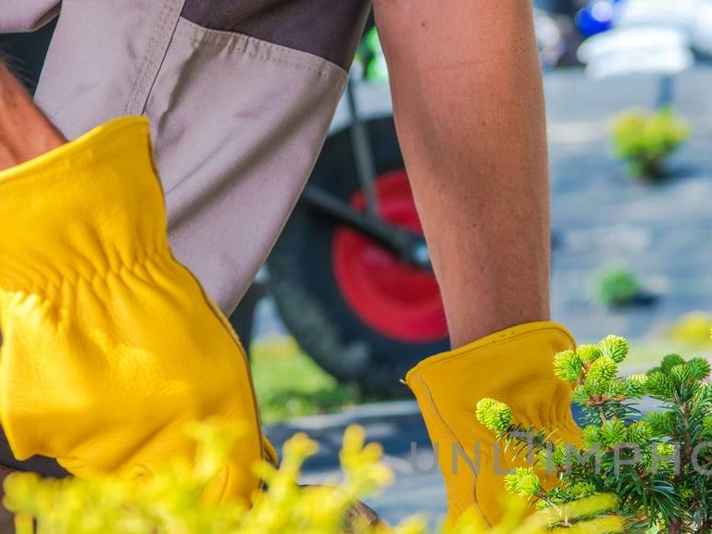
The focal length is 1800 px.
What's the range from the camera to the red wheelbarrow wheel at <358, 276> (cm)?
262.3 cm
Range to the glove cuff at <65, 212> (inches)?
37.0 in
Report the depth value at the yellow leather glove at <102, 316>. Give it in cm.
95.6 cm
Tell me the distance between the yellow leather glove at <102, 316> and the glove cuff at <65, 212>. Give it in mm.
57 mm
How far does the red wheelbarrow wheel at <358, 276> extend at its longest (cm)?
38.9 cm
